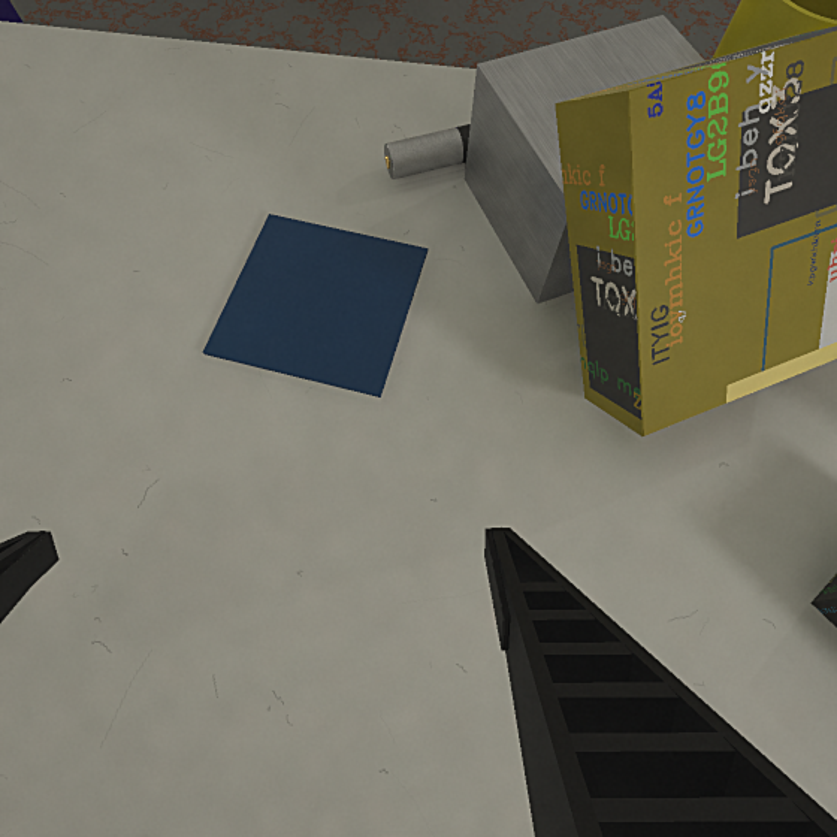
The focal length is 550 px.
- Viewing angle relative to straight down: 23°
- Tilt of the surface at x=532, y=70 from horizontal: 0°
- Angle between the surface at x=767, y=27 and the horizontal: 90°
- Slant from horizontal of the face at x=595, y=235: 90°
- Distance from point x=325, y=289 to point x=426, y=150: 11 cm
